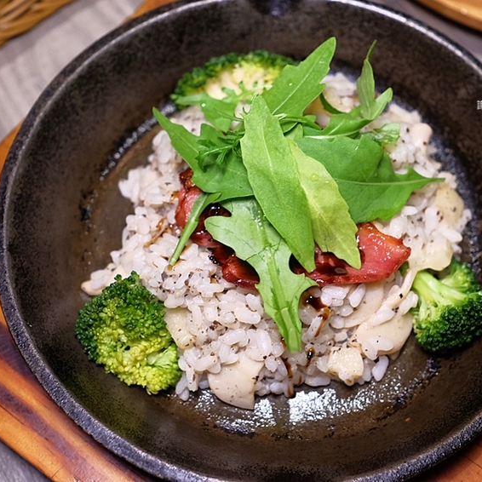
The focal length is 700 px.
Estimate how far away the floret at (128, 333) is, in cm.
24.0
